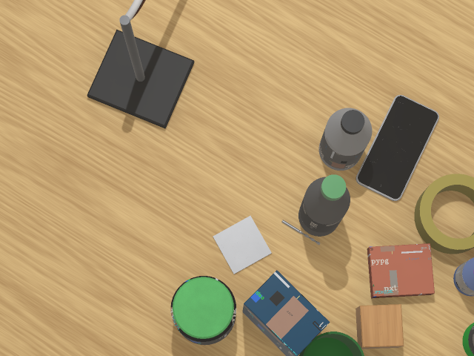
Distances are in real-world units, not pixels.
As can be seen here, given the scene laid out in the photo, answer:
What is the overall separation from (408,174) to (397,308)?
0.202m

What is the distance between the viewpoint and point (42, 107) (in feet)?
5.433

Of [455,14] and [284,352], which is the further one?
[455,14]

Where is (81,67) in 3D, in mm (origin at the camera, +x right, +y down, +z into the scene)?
(-228, -162, 1668)

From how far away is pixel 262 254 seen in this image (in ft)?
5.295

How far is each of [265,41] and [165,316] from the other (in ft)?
1.397

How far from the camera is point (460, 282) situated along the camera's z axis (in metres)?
1.574

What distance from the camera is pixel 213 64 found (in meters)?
1.670

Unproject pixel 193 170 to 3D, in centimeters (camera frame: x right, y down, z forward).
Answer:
(-6.2, -1.0, 164.0)

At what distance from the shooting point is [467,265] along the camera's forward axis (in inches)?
60.62

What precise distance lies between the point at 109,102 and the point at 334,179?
0.402 m

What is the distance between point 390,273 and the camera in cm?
158.7

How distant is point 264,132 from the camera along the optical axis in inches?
65.02

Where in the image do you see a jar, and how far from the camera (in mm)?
(204, 310), 1483 mm

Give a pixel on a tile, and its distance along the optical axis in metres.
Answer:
(242, 245), 1.616 metres

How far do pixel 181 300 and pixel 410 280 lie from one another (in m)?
0.330

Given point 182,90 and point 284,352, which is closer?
point 284,352

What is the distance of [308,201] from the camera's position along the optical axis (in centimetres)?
148.2
